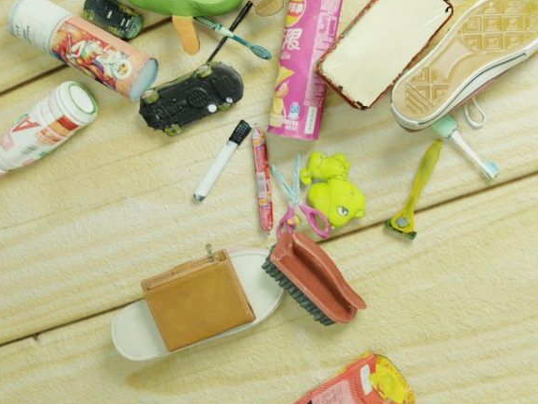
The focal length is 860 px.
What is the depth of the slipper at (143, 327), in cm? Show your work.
Edges: (116, 351), (268, 274)
Real size across the line of sight ~ 23.9 cm
Size in pixels = sqrt((268 - 116)**2 + (351 - 274)**2) = 170 px
Depth = focal length * real size / size in pixels = 860 * 23.9 / 170 = 120.9 cm
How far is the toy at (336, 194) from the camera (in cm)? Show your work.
Edges: (314, 151), (346, 224)
Real size across the line of sight ~ 10.5 cm
Size in pixels = sqrt((346 - 314)**2 + (224 - 151)**2) = 80 px
Depth = focal length * real size / size in pixels = 860 * 10.5 / 80 = 112.9 cm
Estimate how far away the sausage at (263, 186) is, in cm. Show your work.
Edges: (257, 126), (267, 232)
Real size across the line of sight ~ 14.5 cm
Size in pixels = sqrt((267 - 257)**2 + (232 - 126)**2) = 106 px
Depth = focal length * real size / size in pixels = 860 * 14.5 / 106 = 117.6 cm
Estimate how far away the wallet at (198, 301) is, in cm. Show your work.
Edges: (153, 319), (240, 283)
Real size across the line of sight ~ 12.7 cm
Size in pixels = sqrt((240 - 153)**2 + (319 - 283)**2) = 94 px
Depth = focal length * real size / size in pixels = 860 * 12.7 / 94 = 116.2 cm
